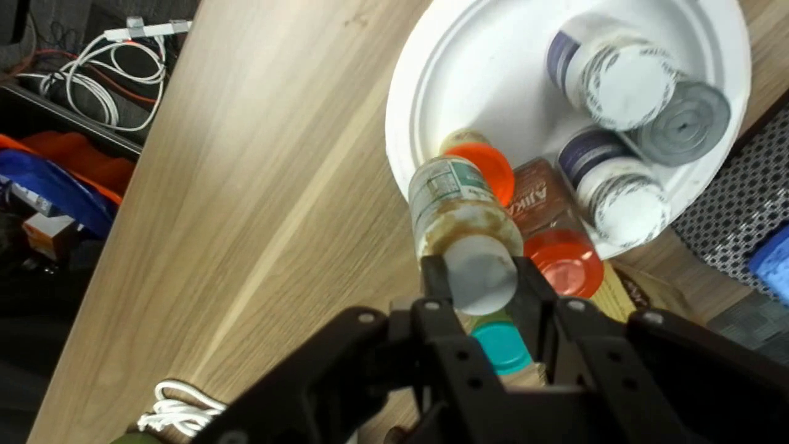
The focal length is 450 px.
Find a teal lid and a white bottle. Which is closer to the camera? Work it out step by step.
Teal lid: pixel (497, 335), depth ≈ 33.7 cm
White bottle: pixel (612, 71), depth ≈ 20.6 cm
Compare the depths: 20.6 < 33.7
Closer to the camera: white bottle
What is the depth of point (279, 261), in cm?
38.5
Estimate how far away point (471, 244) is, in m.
0.164
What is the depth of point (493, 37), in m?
0.278
